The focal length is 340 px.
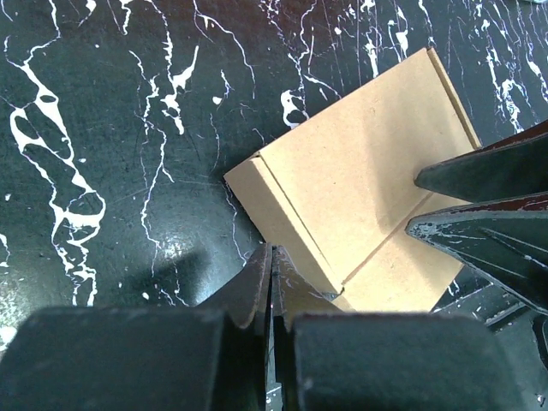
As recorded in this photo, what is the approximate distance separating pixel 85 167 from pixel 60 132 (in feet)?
0.074

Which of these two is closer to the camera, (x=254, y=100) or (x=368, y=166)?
(x=368, y=166)

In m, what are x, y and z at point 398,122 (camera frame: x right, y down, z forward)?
(0.085, -0.059, 0.228)

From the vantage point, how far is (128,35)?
205 millimetres

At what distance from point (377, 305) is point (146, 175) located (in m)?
0.157

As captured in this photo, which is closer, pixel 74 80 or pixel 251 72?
pixel 74 80

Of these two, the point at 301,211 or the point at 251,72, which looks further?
the point at 251,72

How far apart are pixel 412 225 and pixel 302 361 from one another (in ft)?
0.574

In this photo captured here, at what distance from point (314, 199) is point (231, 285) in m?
0.104

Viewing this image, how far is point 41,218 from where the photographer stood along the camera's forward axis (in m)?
0.172

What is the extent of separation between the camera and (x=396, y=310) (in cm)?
20.4

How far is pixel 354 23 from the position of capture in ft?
0.971

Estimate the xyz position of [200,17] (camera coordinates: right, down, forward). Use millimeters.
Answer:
(-52, -132, 229)

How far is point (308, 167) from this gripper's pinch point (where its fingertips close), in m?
0.062

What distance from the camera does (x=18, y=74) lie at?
0.579 ft

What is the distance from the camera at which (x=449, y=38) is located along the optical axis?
0.358 m

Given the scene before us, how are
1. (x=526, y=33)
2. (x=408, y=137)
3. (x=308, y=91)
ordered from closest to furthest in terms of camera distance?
1. (x=408, y=137)
2. (x=308, y=91)
3. (x=526, y=33)

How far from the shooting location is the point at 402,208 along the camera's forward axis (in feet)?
0.720

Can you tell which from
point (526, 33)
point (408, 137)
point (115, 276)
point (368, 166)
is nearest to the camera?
point (115, 276)

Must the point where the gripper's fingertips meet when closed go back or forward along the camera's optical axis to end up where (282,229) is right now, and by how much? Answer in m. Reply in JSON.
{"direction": "forward", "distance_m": 0.042}

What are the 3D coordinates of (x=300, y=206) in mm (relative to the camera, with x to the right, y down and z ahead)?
(14, -1, 184)

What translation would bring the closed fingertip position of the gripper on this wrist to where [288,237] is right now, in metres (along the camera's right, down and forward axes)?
(0.010, -0.003, 0.042)

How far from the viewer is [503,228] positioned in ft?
0.535

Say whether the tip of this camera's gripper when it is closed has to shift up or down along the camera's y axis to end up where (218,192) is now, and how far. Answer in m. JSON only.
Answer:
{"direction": "up", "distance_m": 0.030}

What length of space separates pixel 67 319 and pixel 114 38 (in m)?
0.218

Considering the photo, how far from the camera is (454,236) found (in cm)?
18.0

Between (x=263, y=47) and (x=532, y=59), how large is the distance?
1.316 ft
